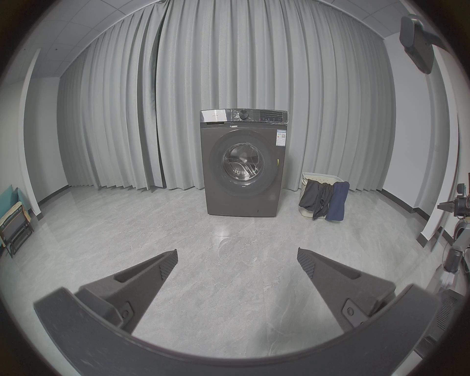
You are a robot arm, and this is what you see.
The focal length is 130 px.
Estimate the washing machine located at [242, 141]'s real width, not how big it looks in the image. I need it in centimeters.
58.1 cm.
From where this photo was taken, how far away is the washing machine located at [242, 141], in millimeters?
824 mm.
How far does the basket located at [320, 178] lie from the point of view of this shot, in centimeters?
109.6 cm.
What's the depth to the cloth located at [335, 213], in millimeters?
862 mm.
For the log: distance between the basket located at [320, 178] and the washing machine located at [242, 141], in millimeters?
860 mm.
